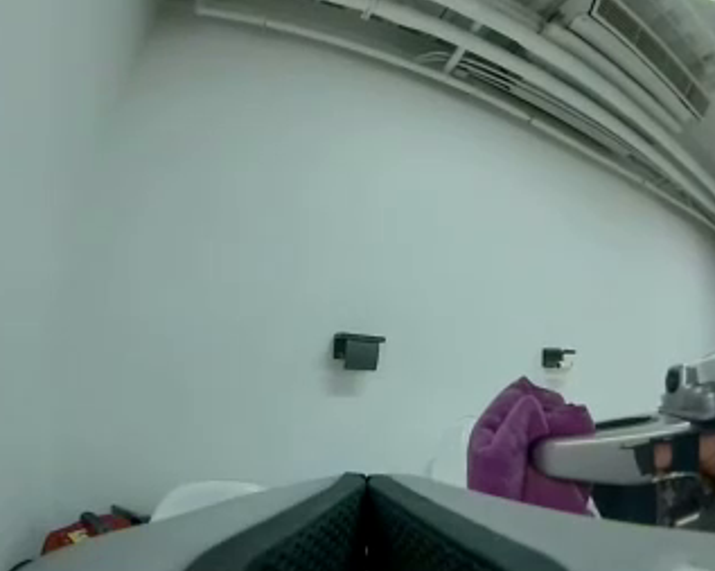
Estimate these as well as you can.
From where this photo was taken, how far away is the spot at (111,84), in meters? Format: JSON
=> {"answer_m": 1.097}
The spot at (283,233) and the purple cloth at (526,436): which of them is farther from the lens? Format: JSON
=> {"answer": "spot at (283,233)"}
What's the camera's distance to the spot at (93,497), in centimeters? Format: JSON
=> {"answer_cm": 95.1}
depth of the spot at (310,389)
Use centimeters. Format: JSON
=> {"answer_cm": 127.7}
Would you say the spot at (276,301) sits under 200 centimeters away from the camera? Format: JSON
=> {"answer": true}
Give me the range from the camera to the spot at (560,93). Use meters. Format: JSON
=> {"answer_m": 1.705}
